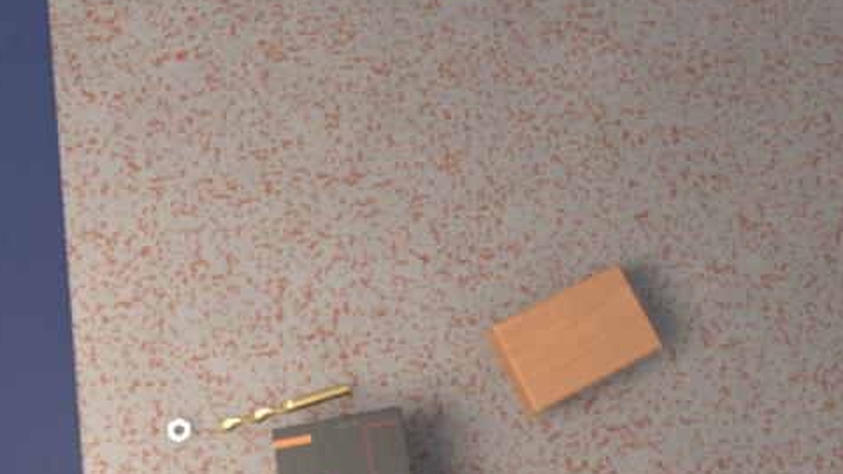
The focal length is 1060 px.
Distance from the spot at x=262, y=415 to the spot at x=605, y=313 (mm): 190
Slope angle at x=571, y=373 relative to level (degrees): 0
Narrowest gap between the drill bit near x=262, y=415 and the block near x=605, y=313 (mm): 80
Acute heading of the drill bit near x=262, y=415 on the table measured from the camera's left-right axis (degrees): 17
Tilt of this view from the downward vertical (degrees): 15
